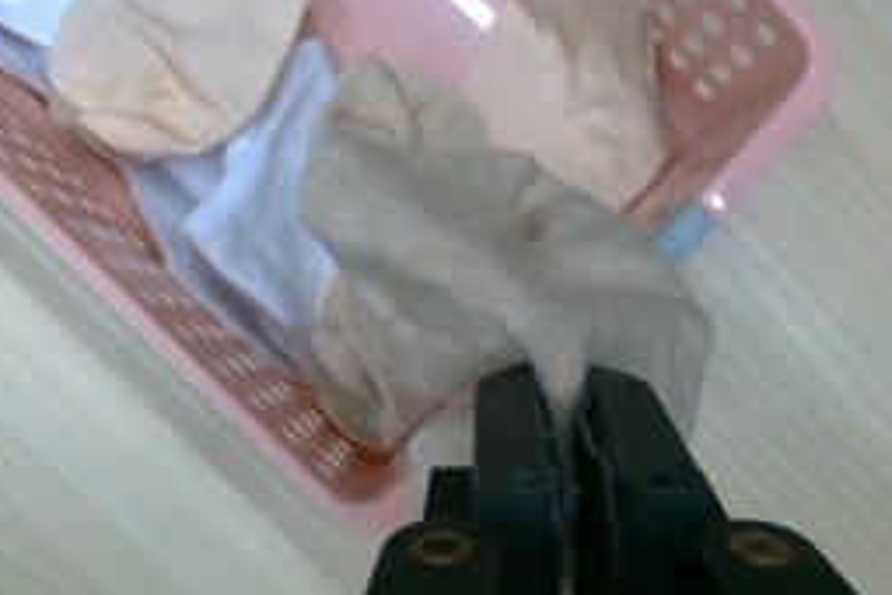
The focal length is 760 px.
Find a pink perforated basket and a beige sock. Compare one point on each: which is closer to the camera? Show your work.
Pink perforated basket: pixel (404, 12), depth ~ 29.8 cm
Beige sock: pixel (176, 33), depth ~ 26.7 cm
Compare the depths: 26.7 < 29.8
Closer: beige sock
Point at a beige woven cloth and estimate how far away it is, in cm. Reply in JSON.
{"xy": [501, 274], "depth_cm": 12.7}
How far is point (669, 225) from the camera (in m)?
0.232
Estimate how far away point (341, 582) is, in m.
0.306
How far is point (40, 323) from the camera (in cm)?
29.1
